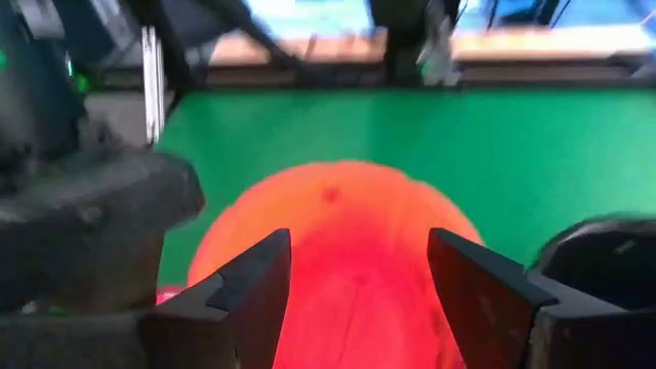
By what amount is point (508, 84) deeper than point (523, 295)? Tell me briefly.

Roughly 43.5 centimeters farther from the camera.

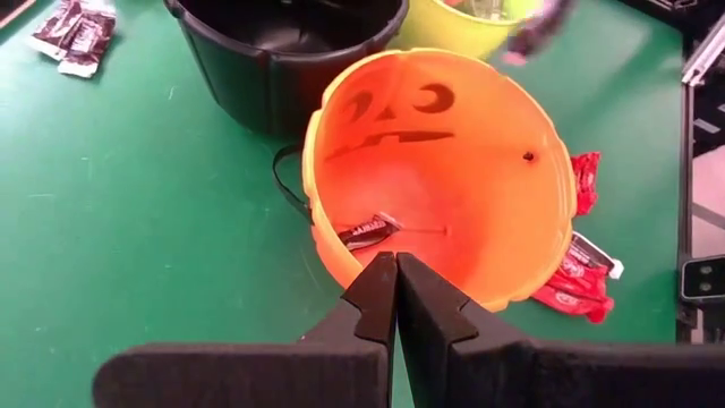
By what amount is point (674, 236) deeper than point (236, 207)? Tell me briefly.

Roughly 8.8 centimeters farther from the camera.

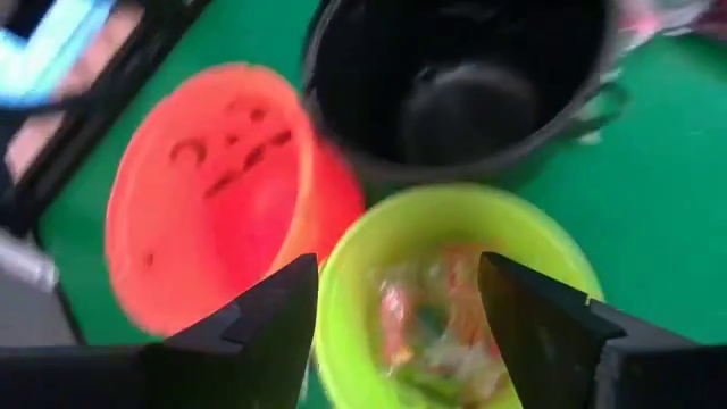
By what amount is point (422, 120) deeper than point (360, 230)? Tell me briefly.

Roughly 11.7 centimeters farther from the camera.

